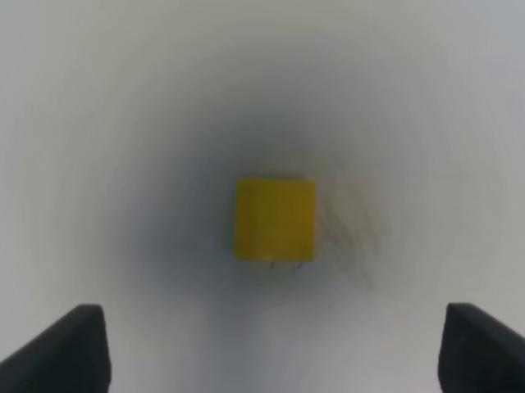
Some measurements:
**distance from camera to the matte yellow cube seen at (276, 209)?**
252mm.

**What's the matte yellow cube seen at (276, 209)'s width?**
40mm.

